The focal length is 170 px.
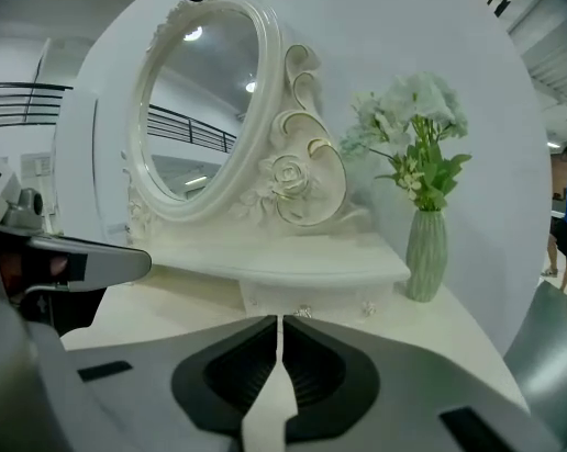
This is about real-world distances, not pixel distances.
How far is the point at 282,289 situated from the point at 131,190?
22.45 inches

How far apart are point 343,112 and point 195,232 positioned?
14.76 inches

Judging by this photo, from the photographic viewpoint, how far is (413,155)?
0.122m

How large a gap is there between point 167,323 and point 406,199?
17.52 inches

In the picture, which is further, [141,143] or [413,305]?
[141,143]

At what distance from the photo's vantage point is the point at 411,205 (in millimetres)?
246

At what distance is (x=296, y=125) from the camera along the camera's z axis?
23.3 centimetres

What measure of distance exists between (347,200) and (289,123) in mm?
146

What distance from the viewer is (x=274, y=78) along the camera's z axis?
0.219 m

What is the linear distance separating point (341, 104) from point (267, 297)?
0.303 meters

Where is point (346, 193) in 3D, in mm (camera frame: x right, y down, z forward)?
(90, -46, 226)

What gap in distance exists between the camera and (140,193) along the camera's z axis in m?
0.379

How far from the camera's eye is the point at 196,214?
1.059 ft

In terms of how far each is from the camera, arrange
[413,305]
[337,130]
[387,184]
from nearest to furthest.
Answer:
[413,305]
[337,130]
[387,184]

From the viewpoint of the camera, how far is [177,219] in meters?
0.346

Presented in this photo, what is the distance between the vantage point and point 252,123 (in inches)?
9.60

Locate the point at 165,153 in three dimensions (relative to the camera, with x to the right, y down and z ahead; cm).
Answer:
(-267.5, -169.6, 311.6)

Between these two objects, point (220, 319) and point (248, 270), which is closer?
point (248, 270)

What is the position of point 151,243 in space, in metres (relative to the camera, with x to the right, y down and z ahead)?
(-0.401, 0.049, 0.417)

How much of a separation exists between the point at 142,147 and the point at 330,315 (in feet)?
2.081

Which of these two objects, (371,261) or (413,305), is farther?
(413,305)

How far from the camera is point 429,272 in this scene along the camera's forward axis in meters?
0.163

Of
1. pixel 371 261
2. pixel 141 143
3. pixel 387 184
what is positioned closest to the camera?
pixel 371 261
